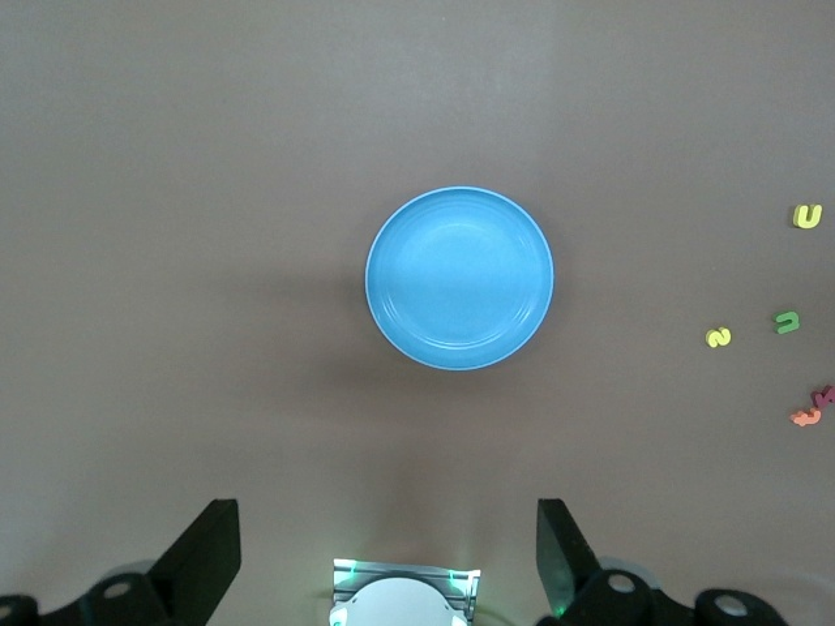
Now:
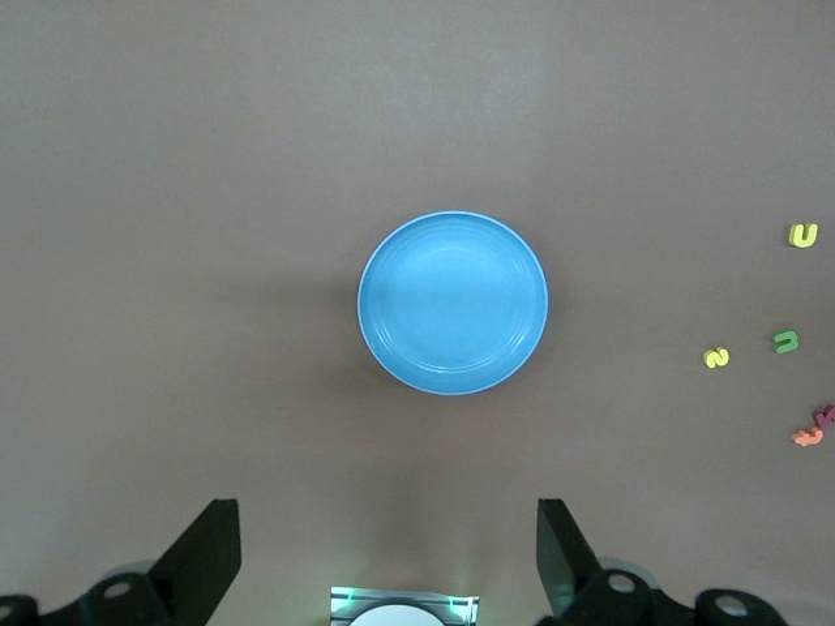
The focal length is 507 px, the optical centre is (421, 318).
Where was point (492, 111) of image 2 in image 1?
[502, 87]
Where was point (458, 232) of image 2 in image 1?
[466, 208]
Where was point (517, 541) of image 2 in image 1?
[518, 517]
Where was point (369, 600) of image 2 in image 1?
[372, 573]
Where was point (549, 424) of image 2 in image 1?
[552, 401]
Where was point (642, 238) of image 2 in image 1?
[648, 216]
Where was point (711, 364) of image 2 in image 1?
[713, 343]
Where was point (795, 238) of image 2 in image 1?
[799, 218]
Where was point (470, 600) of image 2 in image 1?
[470, 574]
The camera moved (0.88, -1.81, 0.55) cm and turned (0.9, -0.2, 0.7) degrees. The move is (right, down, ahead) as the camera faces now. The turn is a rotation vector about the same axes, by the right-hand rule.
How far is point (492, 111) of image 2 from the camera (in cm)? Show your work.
In image 1: (502, 87)
Lens distortion: small
With the camera's turn undone = (502, 87) rotated by (-0.9, 0.2, -0.7) degrees = (500, 95)
Shift in y = 95 - 111 = -16 px
Pixels from centre = 95 - 318 = -223 px
Depth = (focal length × move down - pixels from centre × move ahead) / shift = (507 × (-1.81) - (-223) × 0.55) / (-16) = (-917.67 - (-122.65)) / (-16) = -795.02 / (-16) = 49.7 cm
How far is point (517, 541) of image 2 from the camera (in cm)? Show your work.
In image 1: (518, 517)
Lens distortion: small
With the camera's turn undone = (518, 517) rotated by (-0.9, 0.2, -0.7) degrees = (523, 525)
Shift in y = 525 - 541 = -16 px
Pixels from centre = 525 - 318 = 207 px
Depth = (focal length × move down - pixels from centre × move ahead) / shift = (507 × (-1.81) - 207 × 0.55) / (-16) = (-917.67 - 113.85) / (-16) = -1031.52 / (-16) = 64.5 cm
